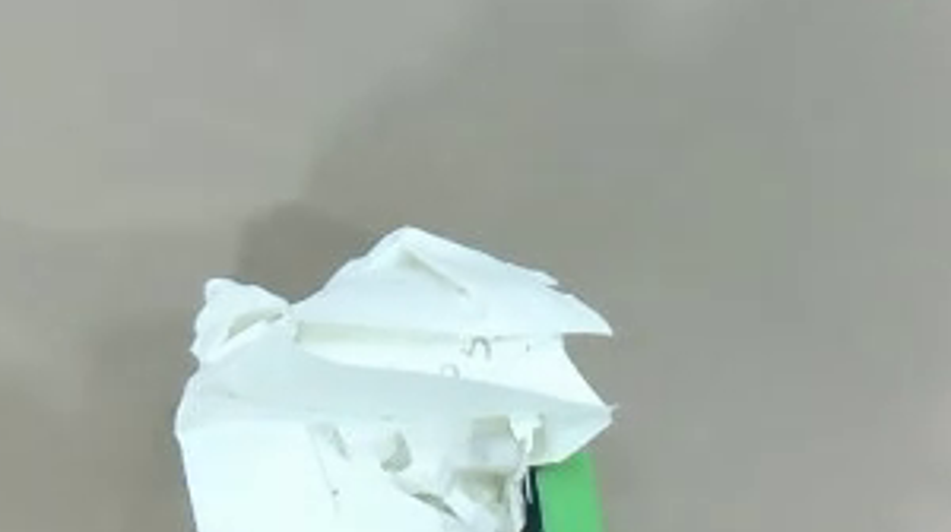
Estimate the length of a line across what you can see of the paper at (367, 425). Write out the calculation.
Actual size ≈ 4.4 cm
Opposite edges: (185, 398), (568, 455)
Size in the image = √((568 - 185)² + (455 - 398)²) = 387 px
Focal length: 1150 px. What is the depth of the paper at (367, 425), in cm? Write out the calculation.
Distance from the camera = focal length · actual size / size in the image = 1150 · 4.4 / 387 = 13.1 cm
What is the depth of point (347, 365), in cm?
12.7
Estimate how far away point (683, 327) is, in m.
0.182
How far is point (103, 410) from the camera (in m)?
0.188
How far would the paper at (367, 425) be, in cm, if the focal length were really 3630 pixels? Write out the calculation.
Distance from the camera = focal length · actual size / size in the image = 3630 · 4.4 / 387 = 41.3 cm
